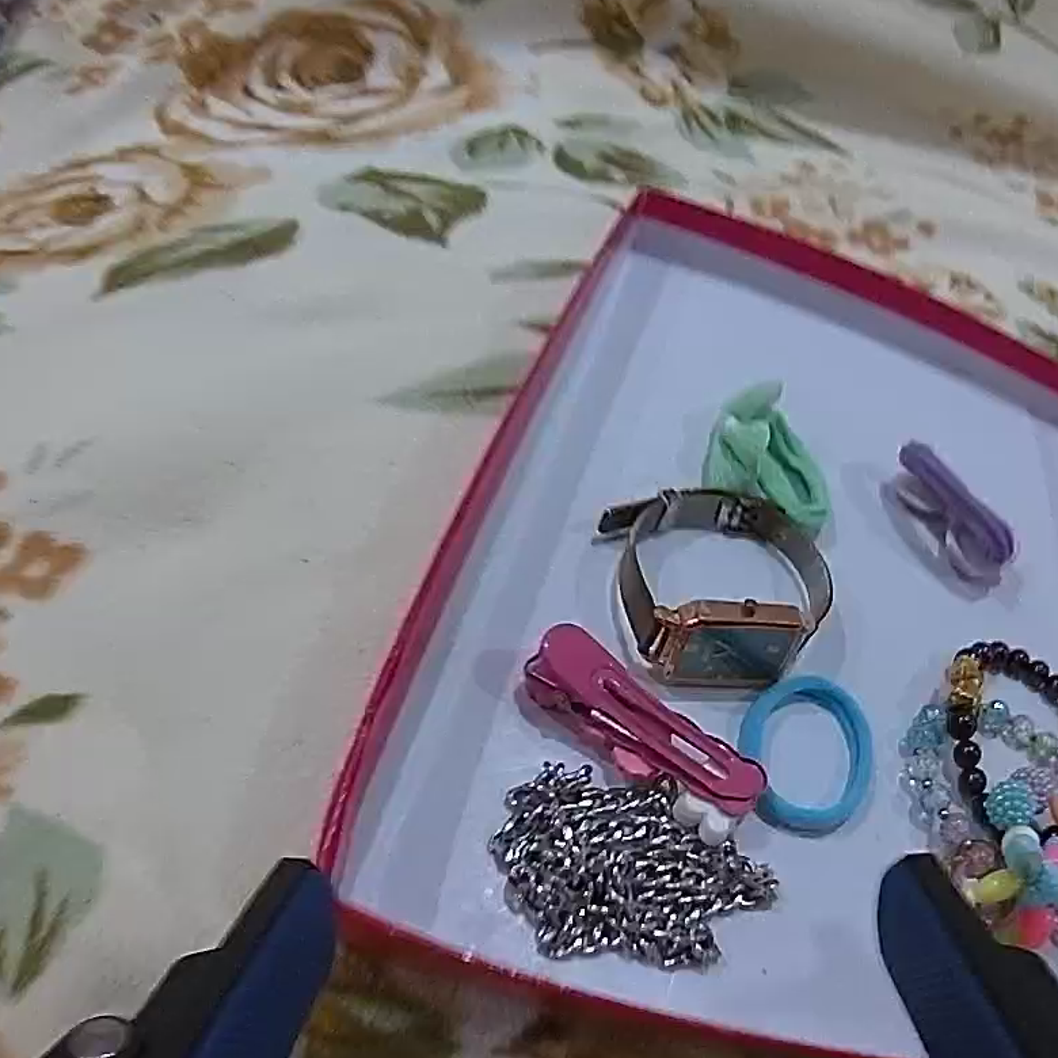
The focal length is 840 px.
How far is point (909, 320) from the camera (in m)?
0.31
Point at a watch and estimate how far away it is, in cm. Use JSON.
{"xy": [739, 643], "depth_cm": 19.5}
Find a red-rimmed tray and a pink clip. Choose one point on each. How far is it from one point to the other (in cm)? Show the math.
Red-rimmed tray: at (695, 307), depth ≈ 30.0 cm
Pink clip: at (574, 674), depth ≈ 17.9 cm
Gap across the image ≈ 14.1 cm
Depth gap = 30.0 - 17.9 = 12.1 cm
Distance = sqrt(gap across the image^2 + depth gap^2) = sqrt(14.1^2 + 12.1^2) = 18.6 cm
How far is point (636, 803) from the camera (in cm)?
17.9
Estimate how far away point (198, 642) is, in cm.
19.8
